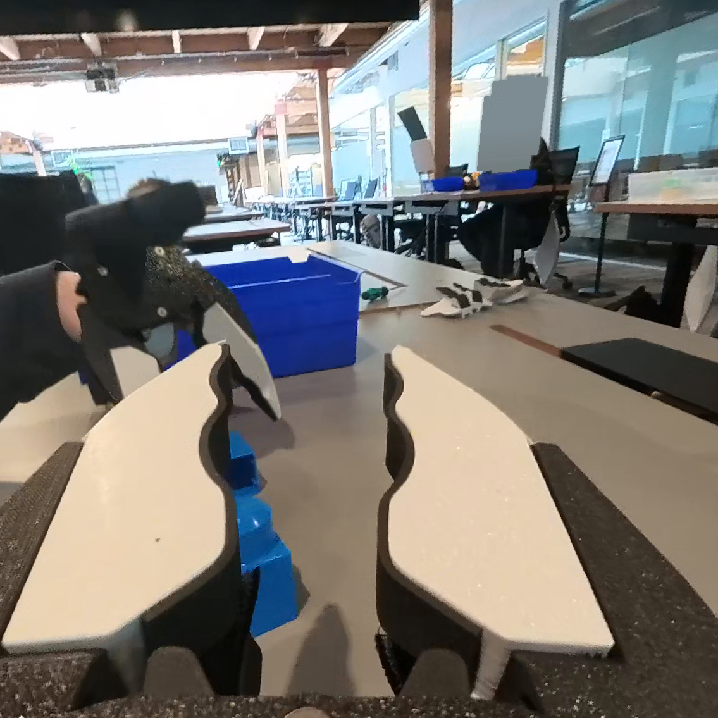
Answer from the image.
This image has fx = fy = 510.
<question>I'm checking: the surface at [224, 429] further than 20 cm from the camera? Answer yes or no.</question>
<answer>No.</answer>
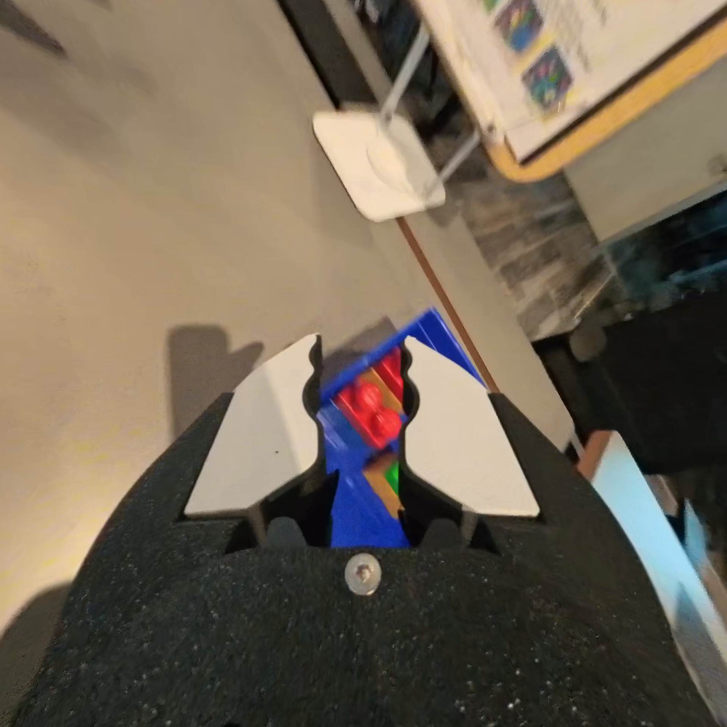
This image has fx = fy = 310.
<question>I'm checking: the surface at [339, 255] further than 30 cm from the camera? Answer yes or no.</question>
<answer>Yes.</answer>
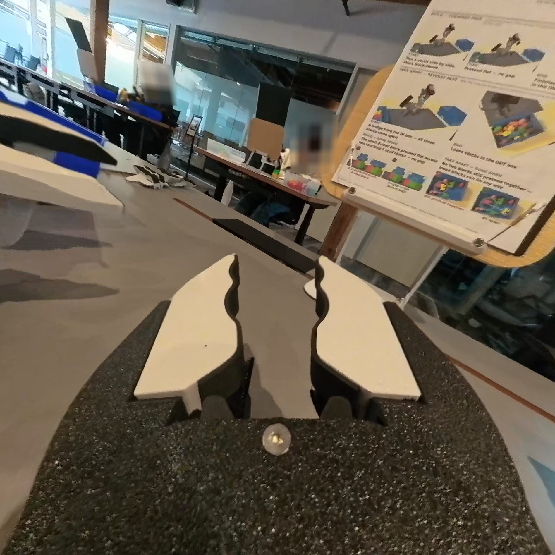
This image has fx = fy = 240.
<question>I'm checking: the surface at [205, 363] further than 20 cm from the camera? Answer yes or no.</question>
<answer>No.</answer>
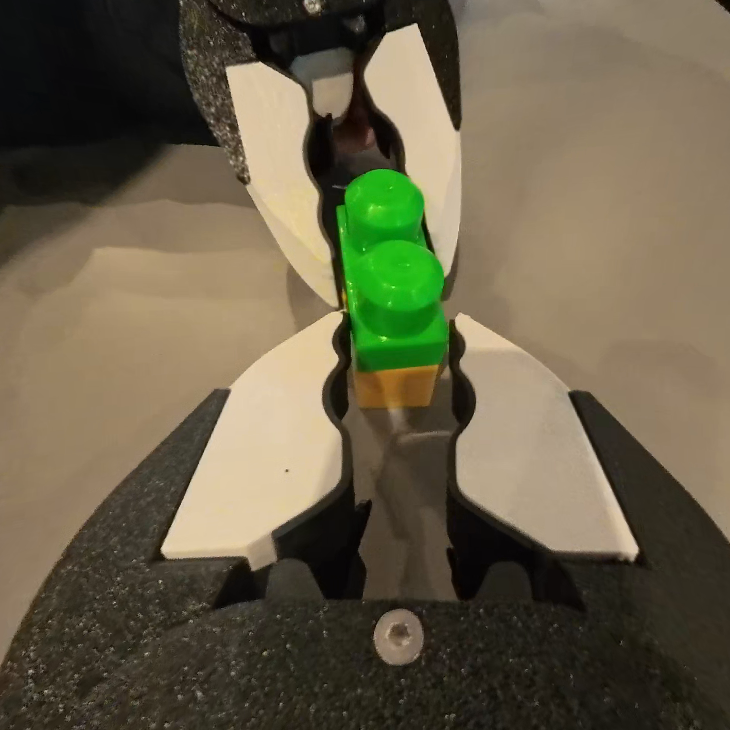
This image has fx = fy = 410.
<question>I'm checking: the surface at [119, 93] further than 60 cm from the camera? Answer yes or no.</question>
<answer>No.</answer>
